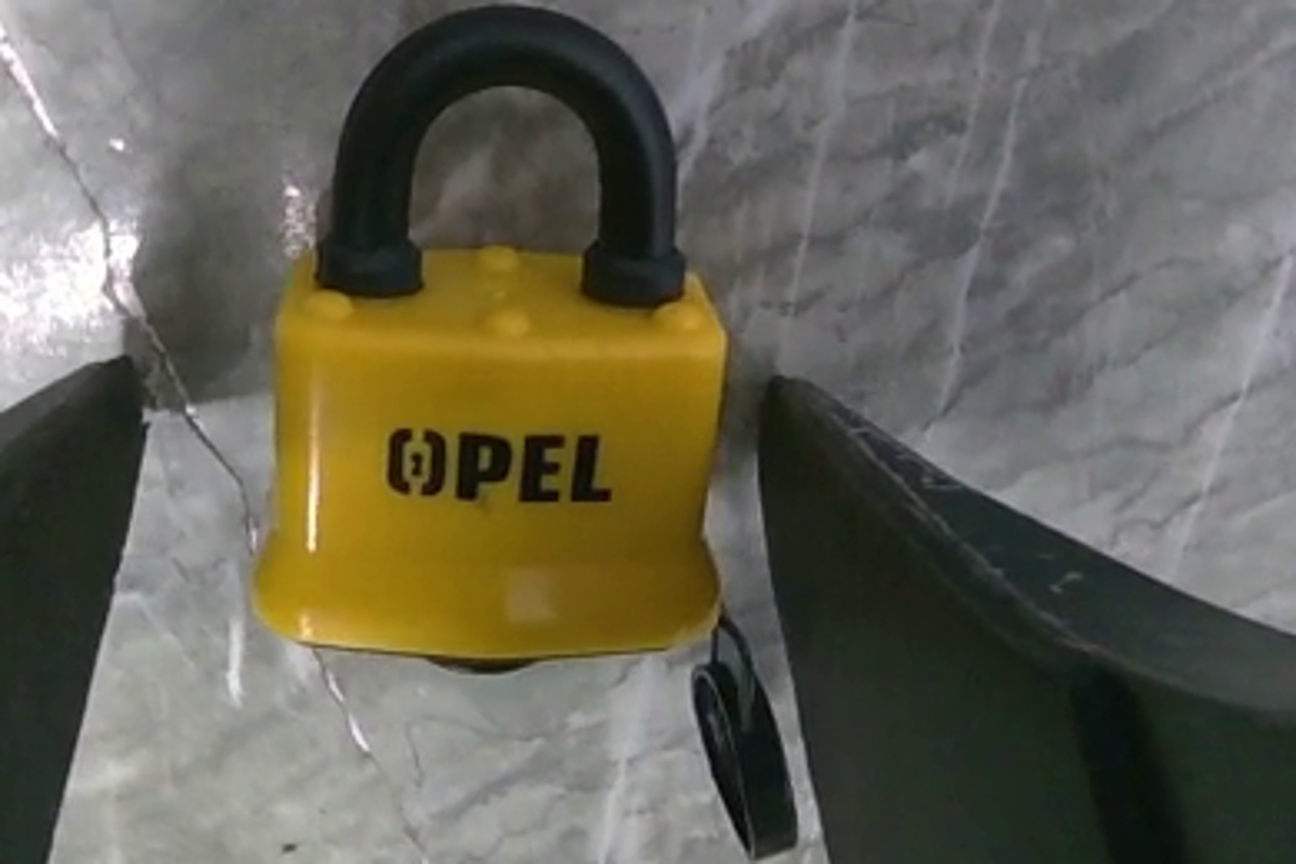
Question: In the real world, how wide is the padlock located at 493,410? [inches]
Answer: 1.7 inches

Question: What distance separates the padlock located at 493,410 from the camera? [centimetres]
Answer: 12.4 centimetres

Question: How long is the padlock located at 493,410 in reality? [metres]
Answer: 0.064 metres

